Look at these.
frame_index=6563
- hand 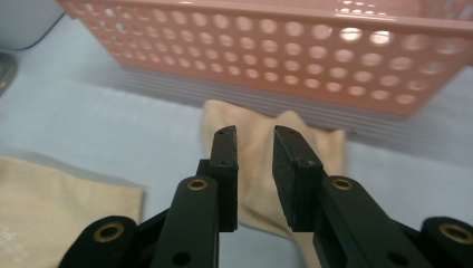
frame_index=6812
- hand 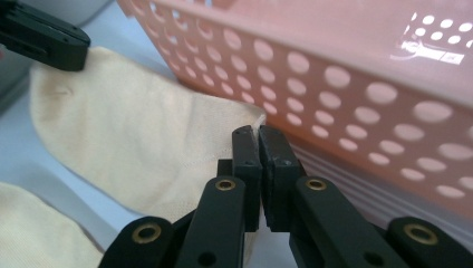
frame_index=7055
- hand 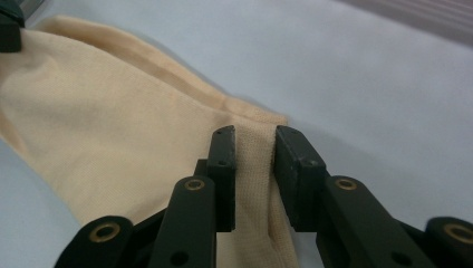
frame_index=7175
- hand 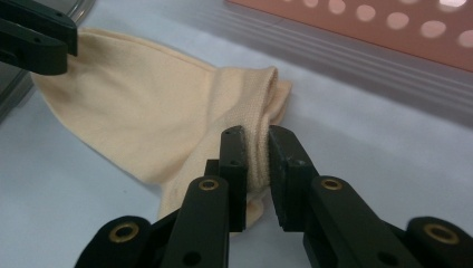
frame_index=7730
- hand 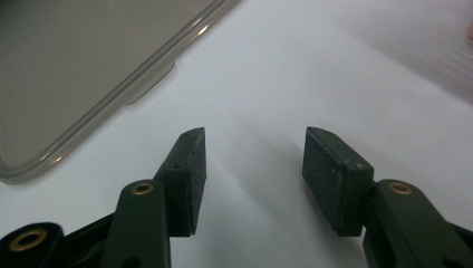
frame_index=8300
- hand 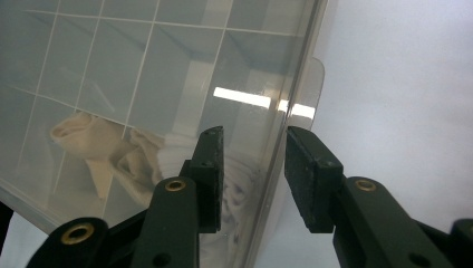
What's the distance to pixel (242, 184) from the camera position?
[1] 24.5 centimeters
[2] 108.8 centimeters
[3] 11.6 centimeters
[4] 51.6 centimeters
[3] 11.6 centimeters
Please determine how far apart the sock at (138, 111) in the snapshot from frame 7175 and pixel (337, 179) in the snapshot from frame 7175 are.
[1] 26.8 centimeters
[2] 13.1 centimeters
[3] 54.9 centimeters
[2] 13.1 centimeters
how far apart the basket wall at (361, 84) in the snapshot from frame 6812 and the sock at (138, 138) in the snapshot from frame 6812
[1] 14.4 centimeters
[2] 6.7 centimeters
[1] 14.4 centimeters
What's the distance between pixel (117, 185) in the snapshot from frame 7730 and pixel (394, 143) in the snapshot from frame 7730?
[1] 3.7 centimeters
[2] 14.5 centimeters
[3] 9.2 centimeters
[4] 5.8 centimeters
[2] 14.5 centimeters
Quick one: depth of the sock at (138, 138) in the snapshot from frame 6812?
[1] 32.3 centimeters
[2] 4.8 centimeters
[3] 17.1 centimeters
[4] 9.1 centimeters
[3] 17.1 centimeters
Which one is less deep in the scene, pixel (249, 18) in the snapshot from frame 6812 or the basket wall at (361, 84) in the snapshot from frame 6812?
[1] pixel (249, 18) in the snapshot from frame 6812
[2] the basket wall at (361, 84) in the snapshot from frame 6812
[2] the basket wall at (361, 84) in the snapshot from frame 6812
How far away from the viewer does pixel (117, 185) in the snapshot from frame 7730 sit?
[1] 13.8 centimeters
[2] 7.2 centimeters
[1] 13.8 centimeters
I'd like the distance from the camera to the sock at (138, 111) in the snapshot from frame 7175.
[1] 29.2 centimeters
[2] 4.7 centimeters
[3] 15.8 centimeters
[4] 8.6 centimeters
[3] 15.8 centimeters
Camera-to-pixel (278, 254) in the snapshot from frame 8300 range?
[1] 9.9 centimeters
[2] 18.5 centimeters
[2] 18.5 centimeters
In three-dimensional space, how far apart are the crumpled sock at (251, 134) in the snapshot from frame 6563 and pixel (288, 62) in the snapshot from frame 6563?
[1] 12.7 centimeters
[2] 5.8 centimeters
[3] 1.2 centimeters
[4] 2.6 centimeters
[2] 5.8 centimeters
